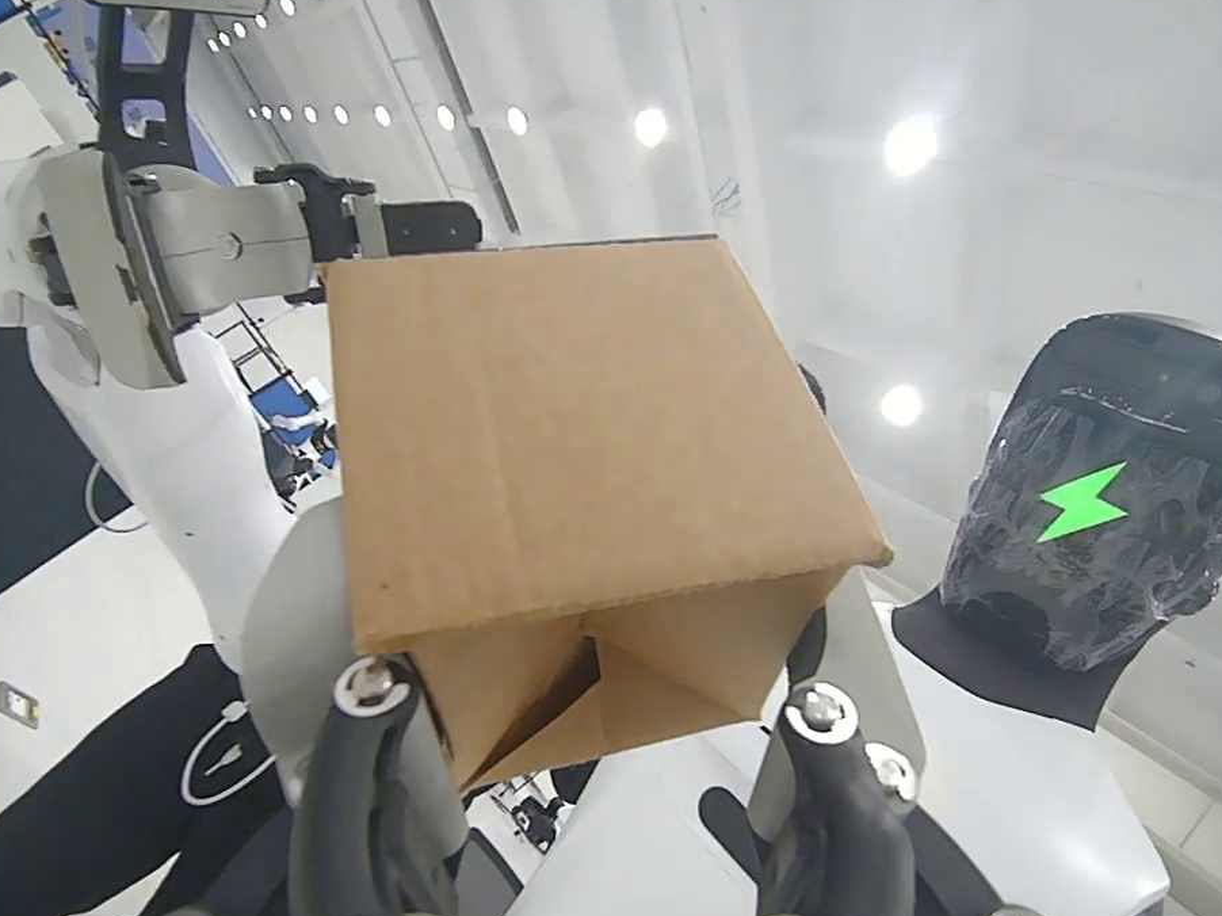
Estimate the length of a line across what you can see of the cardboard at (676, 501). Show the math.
Real size: about 7.4 cm
Edge pixels: (346, 529), (858, 486)
Size in pixels = sqrt((858 - 346)^2 + (529 - 486)^2) = 514 px
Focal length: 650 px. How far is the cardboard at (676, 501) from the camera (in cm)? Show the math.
Depth = focal length * real size / size in pixels = 650 * 7.4 / 514 = 9.4 cm
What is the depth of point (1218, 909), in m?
4.176
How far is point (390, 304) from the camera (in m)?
0.107
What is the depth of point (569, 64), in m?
4.462
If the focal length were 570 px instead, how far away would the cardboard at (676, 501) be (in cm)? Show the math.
Depth = focal length * real size / size in pixels = 570 * 7.4 / 514 = 8.2 cm
